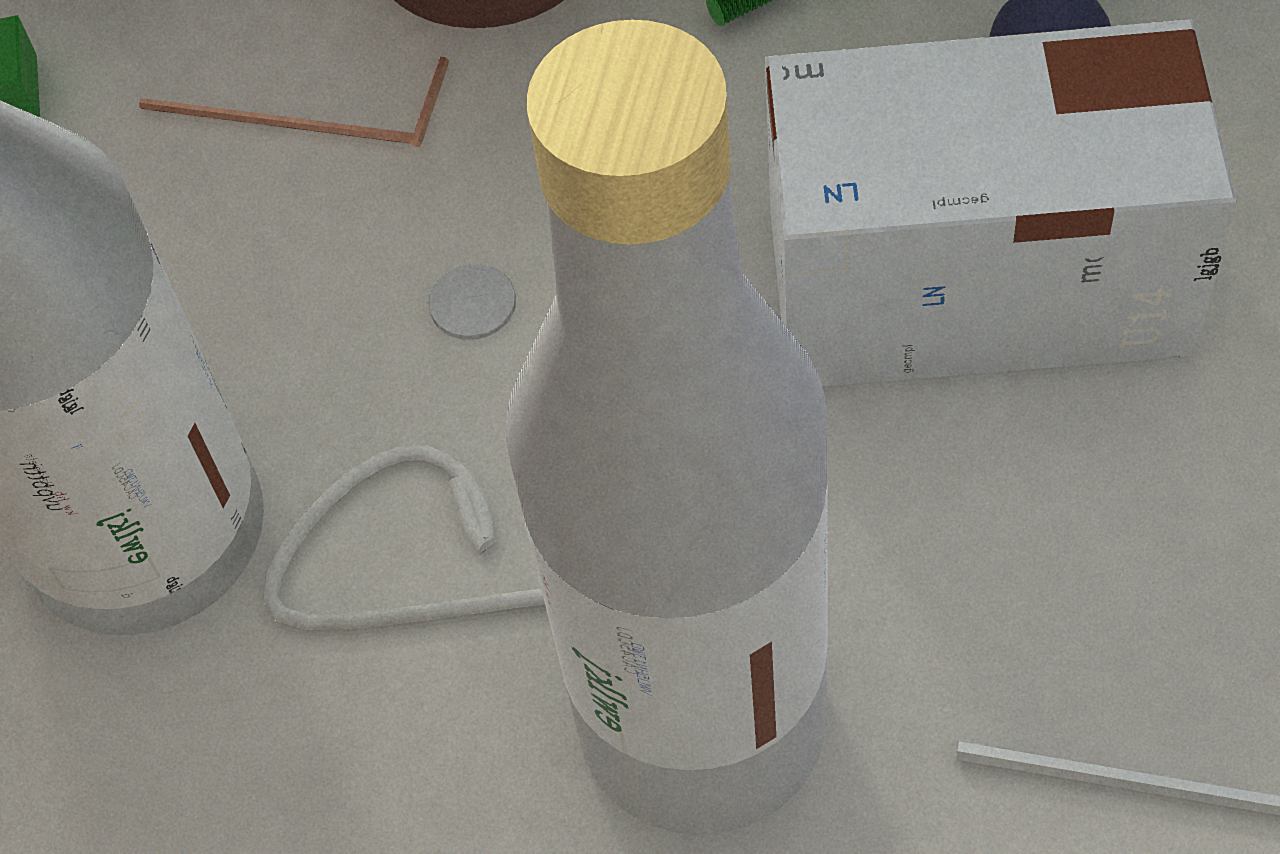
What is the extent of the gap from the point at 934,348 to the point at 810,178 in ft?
0.21

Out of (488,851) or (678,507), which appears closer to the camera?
(678,507)

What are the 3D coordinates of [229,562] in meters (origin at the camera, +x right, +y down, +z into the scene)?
(-0.103, 0.034, 0.541)

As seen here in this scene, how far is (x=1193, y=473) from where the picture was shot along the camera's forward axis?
21.43 inches

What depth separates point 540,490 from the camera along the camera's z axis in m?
0.39

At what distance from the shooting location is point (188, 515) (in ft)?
1.68

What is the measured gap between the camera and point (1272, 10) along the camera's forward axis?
620 mm

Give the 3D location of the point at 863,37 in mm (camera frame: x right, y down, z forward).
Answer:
(65, -113, 626)

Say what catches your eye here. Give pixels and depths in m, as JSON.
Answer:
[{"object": "hex key", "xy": [315, 124], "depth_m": 0.620}, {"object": "box", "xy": [996, 201], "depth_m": 0.509}]

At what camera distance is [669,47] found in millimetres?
327

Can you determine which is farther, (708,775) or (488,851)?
(488,851)

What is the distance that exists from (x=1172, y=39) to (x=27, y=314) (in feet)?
0.92

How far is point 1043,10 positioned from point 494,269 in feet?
0.54

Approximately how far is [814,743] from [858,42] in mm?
224

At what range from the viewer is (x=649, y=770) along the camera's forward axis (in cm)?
47.6

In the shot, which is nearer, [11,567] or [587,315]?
[587,315]

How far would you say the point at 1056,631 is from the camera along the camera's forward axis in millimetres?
525

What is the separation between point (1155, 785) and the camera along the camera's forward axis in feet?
1.64
